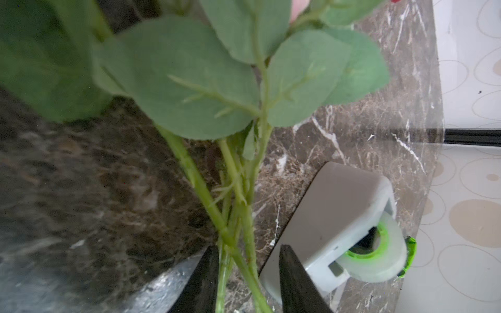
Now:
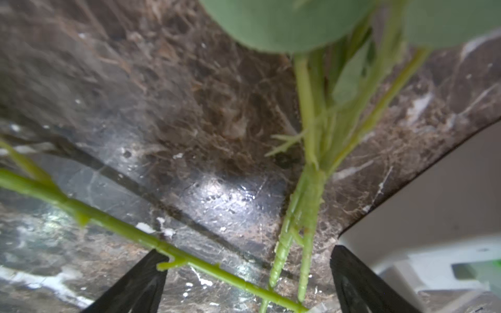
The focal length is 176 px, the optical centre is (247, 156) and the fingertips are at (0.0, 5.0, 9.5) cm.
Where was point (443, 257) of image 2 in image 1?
[322, 262]
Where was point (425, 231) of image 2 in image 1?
[308, 246]
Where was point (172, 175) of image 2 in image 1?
[68, 270]
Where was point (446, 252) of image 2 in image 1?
[322, 257]
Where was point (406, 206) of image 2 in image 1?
[295, 232]
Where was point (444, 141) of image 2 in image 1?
[303, 181]
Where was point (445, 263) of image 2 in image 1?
[324, 266]
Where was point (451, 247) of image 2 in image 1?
[323, 253]
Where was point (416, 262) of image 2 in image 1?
[311, 273]
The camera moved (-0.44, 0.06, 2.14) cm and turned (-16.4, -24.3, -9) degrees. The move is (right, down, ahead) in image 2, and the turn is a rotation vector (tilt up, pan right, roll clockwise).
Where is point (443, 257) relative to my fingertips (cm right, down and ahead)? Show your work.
Match in image 1: (322, 262)
Lens distortion: small
With the camera's turn undone = (322, 262) rotated by (16.4, 24.3, 9) degrees = (396, 239)
Shift in x = 396 - 443 = -47 px
Pixels from centre = 396 - 247 = 149 px
Depth = (focal length × move right - pixels from centre × move ahead) / shift = (176 × (-0.44) - 149 × 2.14) / (-47) = (-77.44 - 318.86) / (-47) = -396.3 / (-47) = 8.4 cm
Right of the camera ≈ 9.5 cm
Down from the camera ≈ 4.6 cm
Offset = (right, down, depth) - fingertips = (9.5, 4.6, 8.4) - (0.0, 5.0, 9.5) = (9.5, -0.4, -1.1) cm
Would the fingertips close on that exact spot? no
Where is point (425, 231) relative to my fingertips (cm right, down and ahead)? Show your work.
Match in image 1: (308, 246)
Lens distortion: small
With the camera's turn undone = (308, 246) rotated by (16.4, 24.3, 9) degrees = (383, 218)
Shift in x = 383 - 425 = -42 px
Pixels from centre = 383 - 247 = 136 px
Depth = (focal length × move right - pixels from centre × move ahead) / shift = (176 × (-0.44) - 136 × 2.14) / (-42) = (-77.44 - 291.04) / (-42) = -368.48 / (-42) = 8.8 cm
Right of the camera ≈ 8.9 cm
Down from the camera ≈ 3.5 cm
Offset = (right, down, depth) - fingertips = (8.9, 3.5, 8.8) - (0.0, 5.0, 9.5) = (8.9, -1.5, -0.7) cm
Would the fingertips close on that exact spot? no
